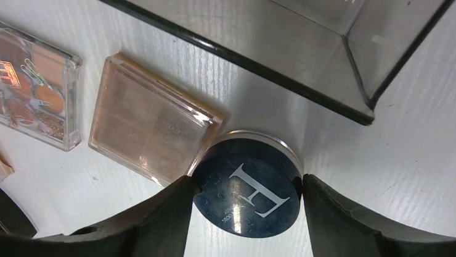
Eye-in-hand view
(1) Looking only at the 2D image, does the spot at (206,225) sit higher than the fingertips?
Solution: No.
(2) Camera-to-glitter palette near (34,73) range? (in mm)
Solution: 153 millimetres, roughly.
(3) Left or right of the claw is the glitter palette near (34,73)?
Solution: It's left for the glitter palette near (34,73).
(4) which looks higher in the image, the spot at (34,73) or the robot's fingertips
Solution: The spot at (34,73) is higher in the image.
